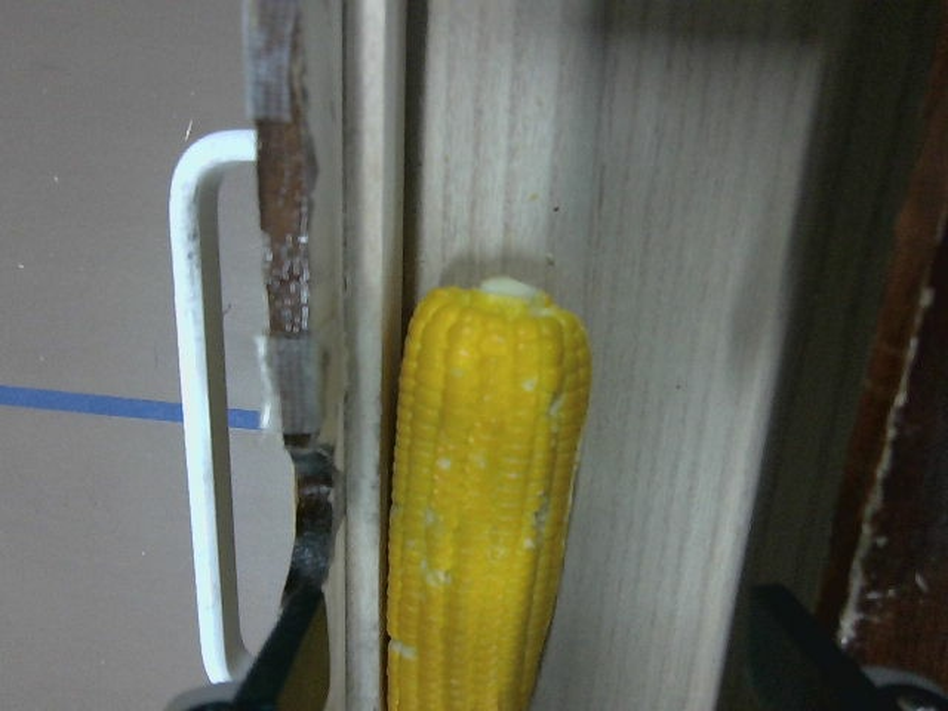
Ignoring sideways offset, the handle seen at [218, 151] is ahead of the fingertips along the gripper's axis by 1.9 cm.
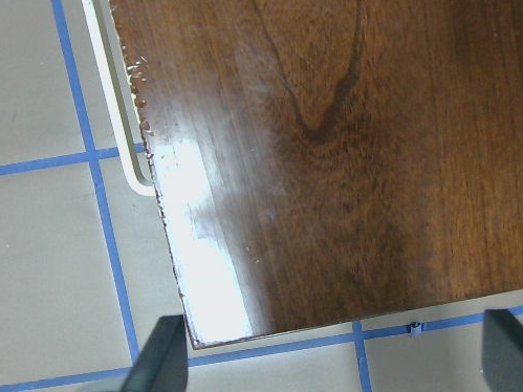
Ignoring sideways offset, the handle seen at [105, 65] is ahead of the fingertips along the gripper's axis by 18.6 cm.
